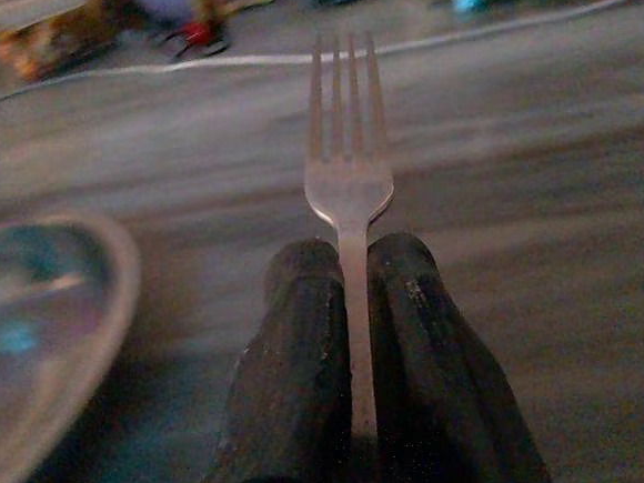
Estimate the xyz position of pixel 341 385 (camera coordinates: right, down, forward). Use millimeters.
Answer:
(3, 20, 62)

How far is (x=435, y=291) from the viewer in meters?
0.072

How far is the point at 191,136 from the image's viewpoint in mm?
250

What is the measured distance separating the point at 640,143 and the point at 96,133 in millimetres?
294

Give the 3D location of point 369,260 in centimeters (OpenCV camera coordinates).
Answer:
(1.0, 0.4, 9.8)

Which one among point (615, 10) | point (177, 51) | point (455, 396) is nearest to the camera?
point (455, 396)

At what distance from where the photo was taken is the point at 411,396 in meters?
0.062

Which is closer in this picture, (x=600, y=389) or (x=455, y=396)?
(x=455, y=396)

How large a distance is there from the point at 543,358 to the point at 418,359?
0.065m

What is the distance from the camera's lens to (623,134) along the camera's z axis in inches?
6.44

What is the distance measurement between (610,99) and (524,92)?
34mm

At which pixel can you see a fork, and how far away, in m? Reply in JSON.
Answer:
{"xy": [345, 159], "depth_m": 0.127}

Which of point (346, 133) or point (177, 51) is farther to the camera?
point (177, 51)

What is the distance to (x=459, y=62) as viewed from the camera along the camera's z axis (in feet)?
0.792

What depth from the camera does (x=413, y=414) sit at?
0.204 feet

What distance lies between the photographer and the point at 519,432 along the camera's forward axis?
0.188 feet

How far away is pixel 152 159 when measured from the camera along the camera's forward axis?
244mm

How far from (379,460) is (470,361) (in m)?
0.021
